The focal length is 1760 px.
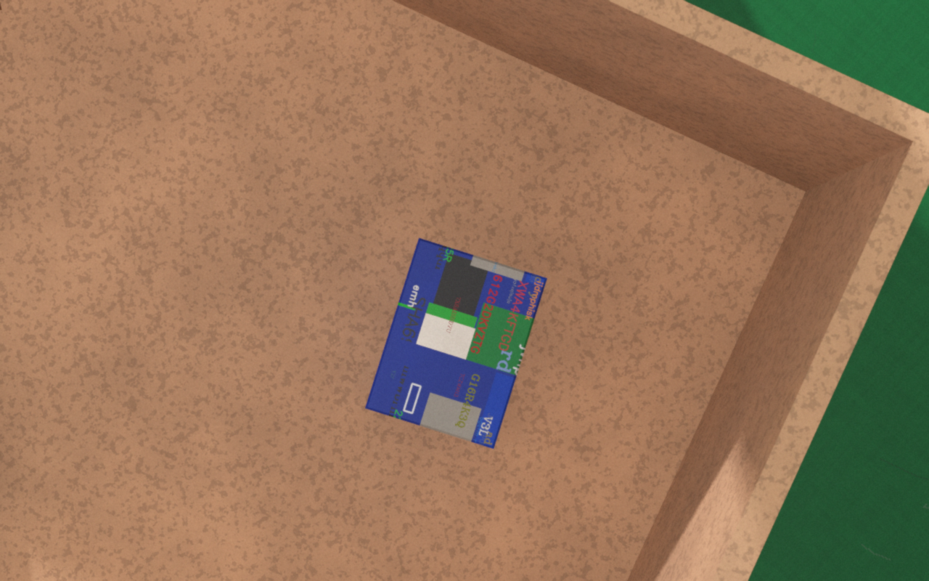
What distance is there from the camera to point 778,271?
2.209ft

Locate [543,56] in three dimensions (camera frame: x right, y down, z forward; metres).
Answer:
(0.030, -0.089, 0.670)

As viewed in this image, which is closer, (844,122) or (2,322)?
(844,122)

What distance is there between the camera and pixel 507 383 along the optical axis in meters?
0.64

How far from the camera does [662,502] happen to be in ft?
2.28

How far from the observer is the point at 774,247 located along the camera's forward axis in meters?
0.70

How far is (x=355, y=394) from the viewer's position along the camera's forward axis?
696 mm

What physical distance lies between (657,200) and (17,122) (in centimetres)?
25.7

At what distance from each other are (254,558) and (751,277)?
22.6 cm

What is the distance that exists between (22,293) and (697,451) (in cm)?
27.2

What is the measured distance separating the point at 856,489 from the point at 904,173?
20.3 centimetres

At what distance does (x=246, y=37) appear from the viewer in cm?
70.1

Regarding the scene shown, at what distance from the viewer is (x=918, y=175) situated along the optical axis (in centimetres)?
53.1

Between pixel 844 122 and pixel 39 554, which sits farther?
pixel 39 554

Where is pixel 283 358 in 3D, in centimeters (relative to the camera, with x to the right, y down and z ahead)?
(-7.2, 2.7, 69.6)

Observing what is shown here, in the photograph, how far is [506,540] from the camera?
69.4cm

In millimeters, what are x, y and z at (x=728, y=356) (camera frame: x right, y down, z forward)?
(105, 26, 696)

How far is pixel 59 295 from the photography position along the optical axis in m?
0.70

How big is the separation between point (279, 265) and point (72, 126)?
10.0cm

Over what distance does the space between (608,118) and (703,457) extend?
14.4cm
